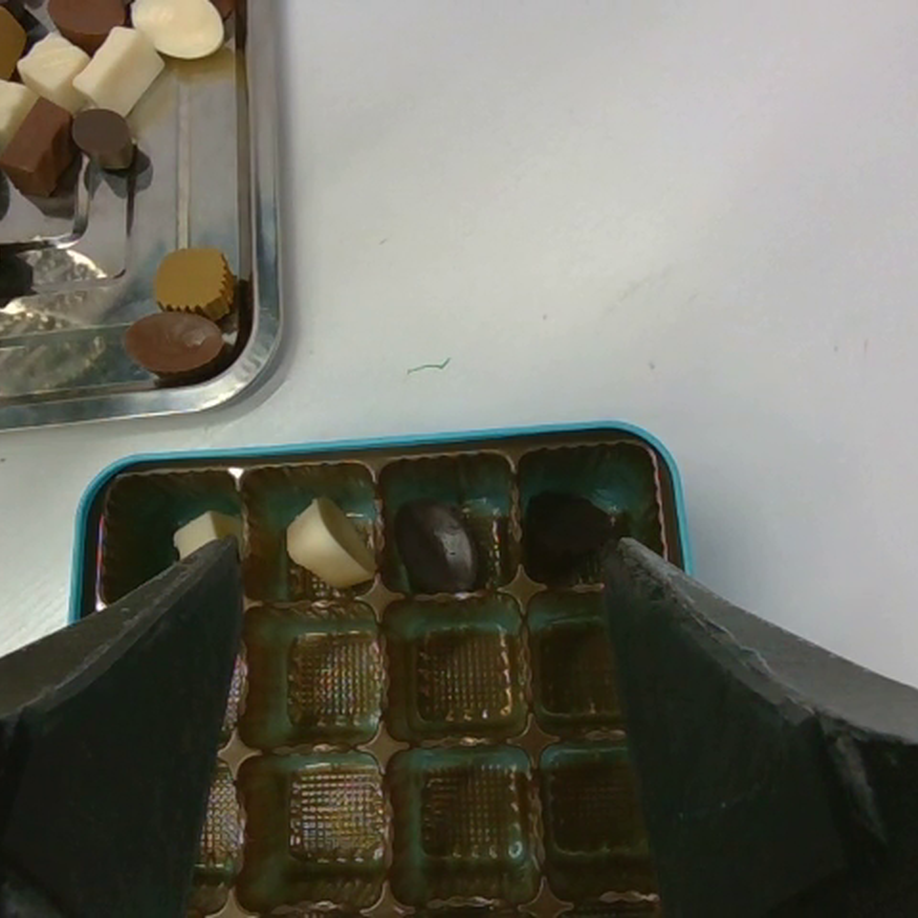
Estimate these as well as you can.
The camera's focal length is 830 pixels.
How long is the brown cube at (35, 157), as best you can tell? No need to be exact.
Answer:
4 cm
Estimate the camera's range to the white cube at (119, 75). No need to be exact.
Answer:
35 cm
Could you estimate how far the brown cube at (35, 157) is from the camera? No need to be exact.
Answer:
34 cm
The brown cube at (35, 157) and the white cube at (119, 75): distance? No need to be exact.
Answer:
5 cm
